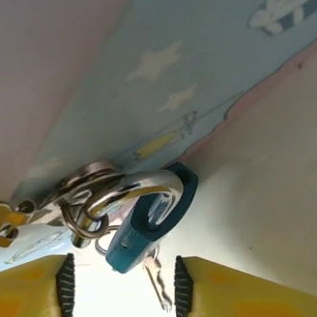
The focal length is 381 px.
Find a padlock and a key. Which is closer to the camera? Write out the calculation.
Padlock: pixel (139, 225), depth ≈ 9.5 cm
Key: pixel (153, 278), depth ≈ 12.9 cm
Depths: 9.5 < 12.9
Closer: padlock
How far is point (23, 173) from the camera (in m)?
0.072
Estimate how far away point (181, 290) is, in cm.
9.2
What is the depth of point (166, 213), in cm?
9.6
